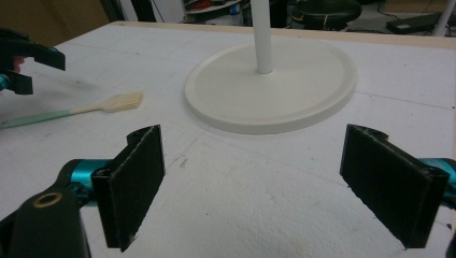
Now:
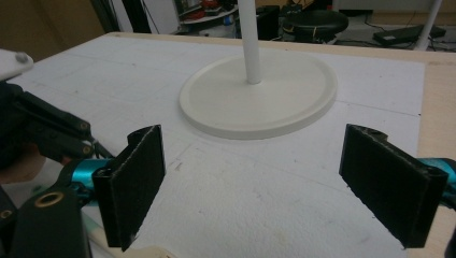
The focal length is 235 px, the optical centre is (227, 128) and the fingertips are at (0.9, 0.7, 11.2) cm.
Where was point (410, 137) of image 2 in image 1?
[443, 132]
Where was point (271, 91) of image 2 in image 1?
[284, 82]
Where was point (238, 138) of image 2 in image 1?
[248, 132]
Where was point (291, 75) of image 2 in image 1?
[306, 64]
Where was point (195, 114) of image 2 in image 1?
[201, 106]
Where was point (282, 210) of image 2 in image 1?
[299, 214]
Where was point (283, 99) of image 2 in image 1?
[297, 90]
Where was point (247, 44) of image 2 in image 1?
[259, 31]
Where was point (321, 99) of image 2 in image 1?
[339, 90]
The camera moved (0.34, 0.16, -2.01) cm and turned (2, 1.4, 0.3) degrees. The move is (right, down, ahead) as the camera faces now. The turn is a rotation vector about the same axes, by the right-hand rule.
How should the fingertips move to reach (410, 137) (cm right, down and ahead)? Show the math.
Same point in image 1: (443, 132)
Lens distortion: small
With the camera's turn undone = (443, 132) rotated by (-2, -1.4, -0.3) degrees = (433, 139)
Shift in x = 433 - 410 = 23 px
Pixels from centre = 433 - 227 = 206 px
Depth = (focal length * move right - pixels from centre * move ahead) / shift = (235 * 0.34 - 206 * (-2.01)) / 23 = (79.9 - (-414.06)) / 23 = 493.96 / 23 = 21.5 cm
Right of the camera ~ 16.9 cm
Down from the camera ~ 0.8 cm
Offset = (right, down, depth) - fingertips = (16.9, 0.8, 21.5) - (0.9, 0.7, 11.2) = (16.0, 0.1, 10.3) cm
Between the fingers? no
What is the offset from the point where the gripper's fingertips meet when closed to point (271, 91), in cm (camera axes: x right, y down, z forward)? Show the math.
Same point in image 1: (284, 82)
Lens distortion: small
With the camera's turn undone = (284, 82) rotated by (-2, -1.4, -0.3) degrees = (277, 90)
Shift in x = 277 - 271 = 6 px, too small to triangulate
Depth by eye ~ 28.7 cm
Right of the camera = (x - centre x) * depth / focal length = (271 - 227) * 28.7 / 235 = 5.4 cm
Down from the camera = (y - centre y) * depth / focal length = (91 - 128) * 28.7 / 235 = -4.5 cm
Offset = (right, down, depth) - fingertips = (5.4, -4.5, 28.7) - (0.9, 0.7, 11.2) = (4.5, -5.2, 17.5) cm
Between the fingers? no
